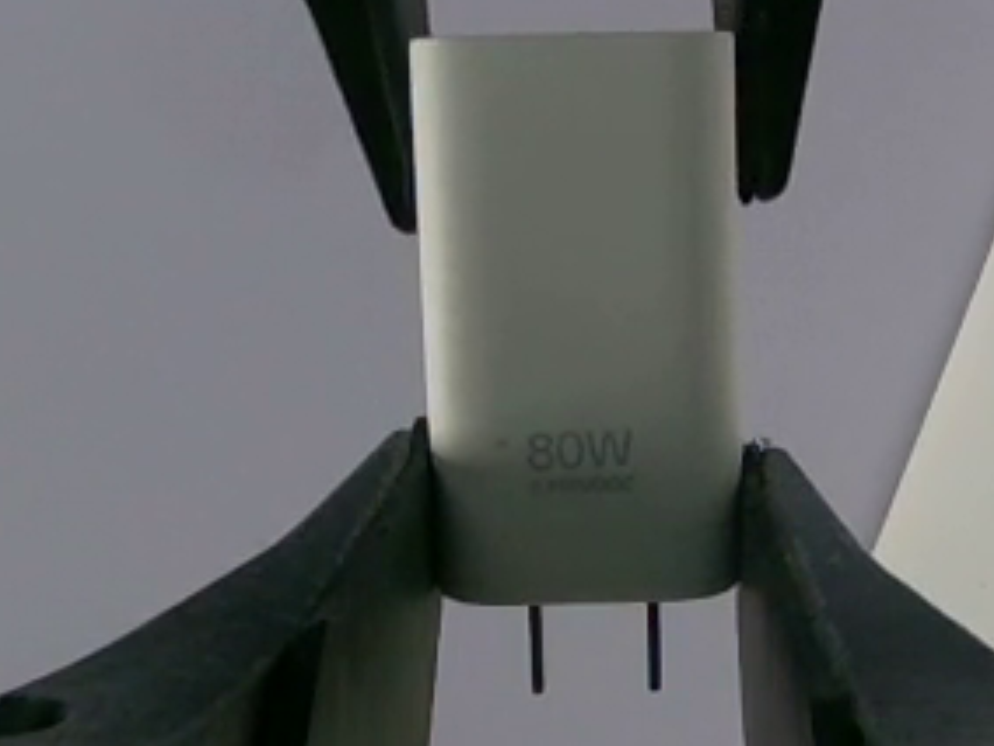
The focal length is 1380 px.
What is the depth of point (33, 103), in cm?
64.1
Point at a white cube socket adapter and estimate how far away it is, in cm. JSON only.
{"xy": [572, 155], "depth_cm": 12.9}
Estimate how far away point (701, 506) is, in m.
0.134
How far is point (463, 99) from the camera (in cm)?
12.8
